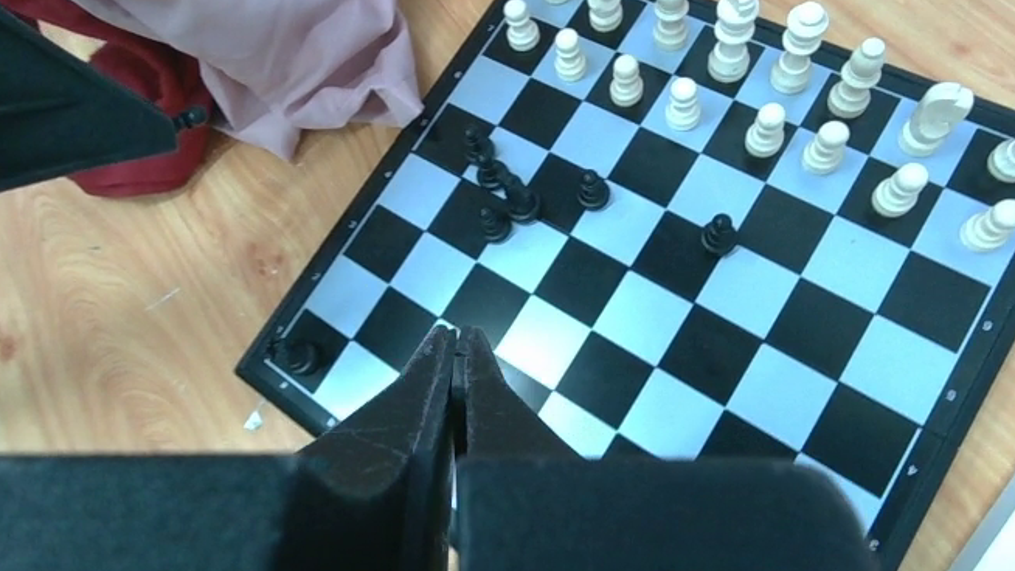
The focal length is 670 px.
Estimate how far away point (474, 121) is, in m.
0.343
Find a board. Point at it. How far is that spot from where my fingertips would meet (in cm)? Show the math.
Where the fingertips would meet: pixel (459, 343), depth ≈ 14.9 cm
Board: pixel (809, 348), depth ≈ 27.1 cm
Forward = object depth − fingertip depth = 27.1 − 14.9 = 12.2 cm
Right of the fingertips ≈ 13.8 cm
Down from the fingertips ≈ 1.9 cm
Distance = √(forward² + right² + down²) = √(12.2² + 13.8² + 1.9²) = 18.5 cm
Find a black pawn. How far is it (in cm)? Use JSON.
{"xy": [595, 190], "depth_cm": 29.9}
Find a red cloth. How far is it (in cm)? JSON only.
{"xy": [142, 64], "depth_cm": 35.4}
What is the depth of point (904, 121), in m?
0.291
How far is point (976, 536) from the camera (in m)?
0.247
